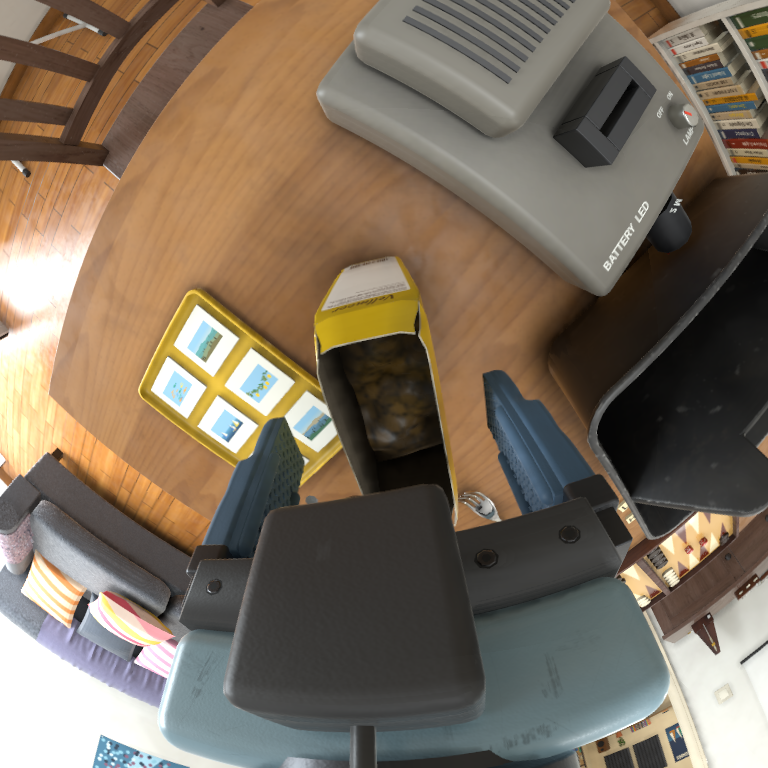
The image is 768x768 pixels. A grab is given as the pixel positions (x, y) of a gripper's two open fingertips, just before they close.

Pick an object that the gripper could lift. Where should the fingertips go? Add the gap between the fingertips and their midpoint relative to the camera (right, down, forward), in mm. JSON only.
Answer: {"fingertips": [[668, 91], [686, 142]], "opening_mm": 41, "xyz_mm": [215, -195, 137]}

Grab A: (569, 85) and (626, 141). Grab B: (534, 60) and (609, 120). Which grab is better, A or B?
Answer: A

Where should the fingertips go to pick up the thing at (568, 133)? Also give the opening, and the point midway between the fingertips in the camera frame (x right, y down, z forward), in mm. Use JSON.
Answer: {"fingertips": [[559, 68], [634, 155]], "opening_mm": 75, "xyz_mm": [136, -171, 144]}

